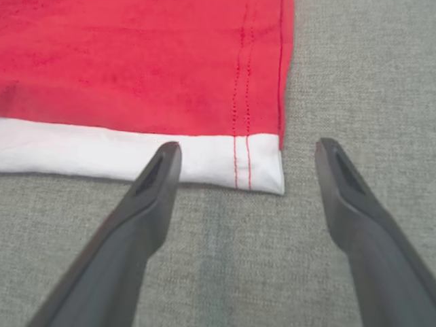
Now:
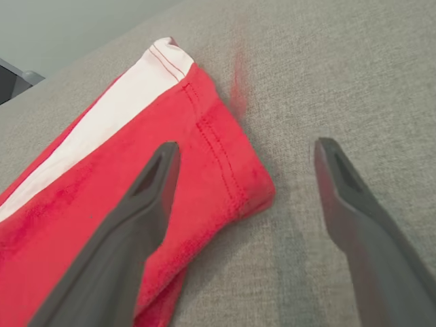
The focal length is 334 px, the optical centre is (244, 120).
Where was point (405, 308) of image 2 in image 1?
on the gripper
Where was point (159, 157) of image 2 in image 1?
on the gripper
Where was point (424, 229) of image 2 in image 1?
out of view
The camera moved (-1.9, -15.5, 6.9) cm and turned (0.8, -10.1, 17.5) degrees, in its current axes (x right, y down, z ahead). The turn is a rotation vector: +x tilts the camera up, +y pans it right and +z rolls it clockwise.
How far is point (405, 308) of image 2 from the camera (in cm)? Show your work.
Match in image 1: it moves with the camera, so can't triangulate
Estimated depth ≈ 5.7 cm
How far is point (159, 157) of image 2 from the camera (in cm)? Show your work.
Match in image 1: it moves with the camera, so can't triangulate
Estimated depth ≈ 10.0 cm
